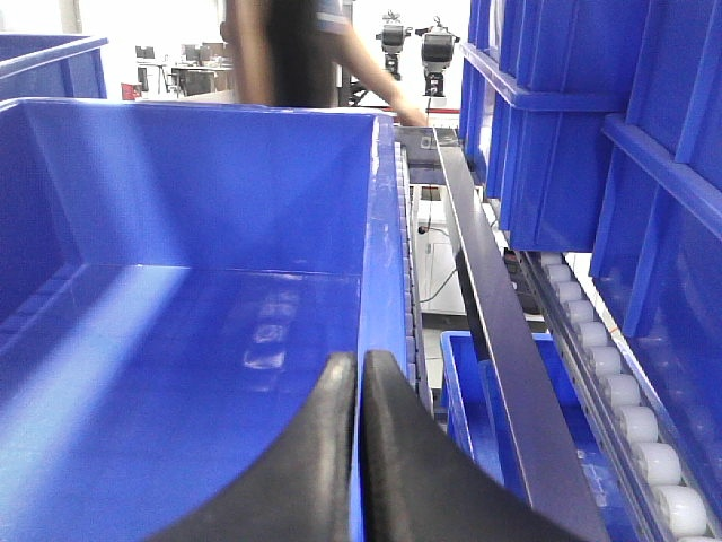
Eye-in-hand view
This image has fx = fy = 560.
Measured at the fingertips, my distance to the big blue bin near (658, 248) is 0.403 meters.
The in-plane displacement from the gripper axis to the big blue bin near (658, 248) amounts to 0.239 meters right and 0.087 meters down.
